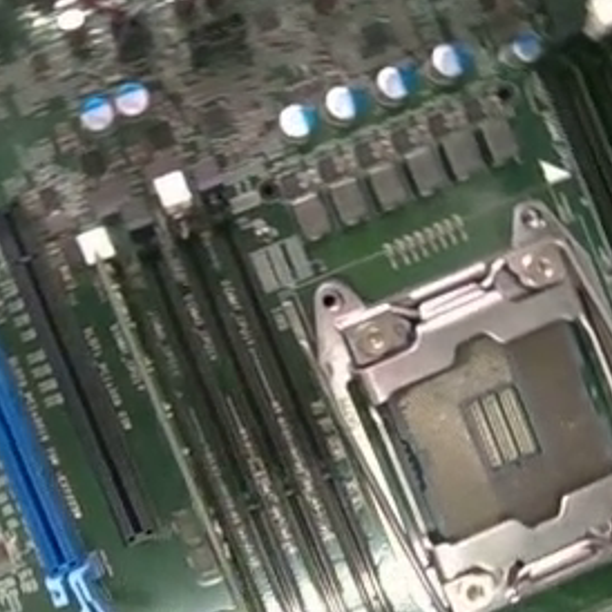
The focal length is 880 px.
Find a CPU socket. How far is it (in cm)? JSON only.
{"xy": [510, 427], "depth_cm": 22.7}
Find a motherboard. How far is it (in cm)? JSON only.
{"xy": [331, 278], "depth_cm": 22.7}
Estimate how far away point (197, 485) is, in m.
0.225
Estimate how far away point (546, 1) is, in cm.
22.7
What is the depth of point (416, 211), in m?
0.227
